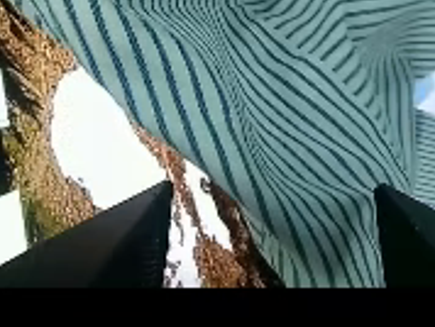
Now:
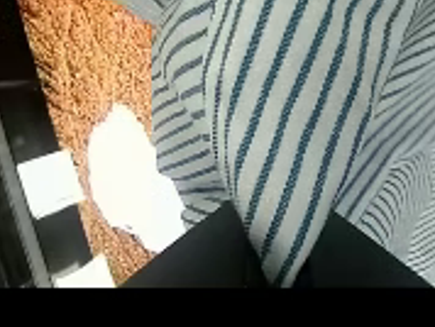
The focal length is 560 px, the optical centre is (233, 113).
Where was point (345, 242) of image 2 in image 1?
on the gripper
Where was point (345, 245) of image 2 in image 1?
on the gripper
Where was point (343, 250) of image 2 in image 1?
on the gripper
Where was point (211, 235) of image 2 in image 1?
on the gripper
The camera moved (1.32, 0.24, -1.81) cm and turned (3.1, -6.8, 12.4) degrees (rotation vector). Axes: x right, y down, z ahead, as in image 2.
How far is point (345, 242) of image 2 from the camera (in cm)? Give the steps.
In image 1: it moves with the camera, so can't triangulate
Estimated depth ≈ 12.0 cm
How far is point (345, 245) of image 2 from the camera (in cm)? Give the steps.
In image 1: it moves with the camera, so can't triangulate
Estimated depth ≈ 11.9 cm
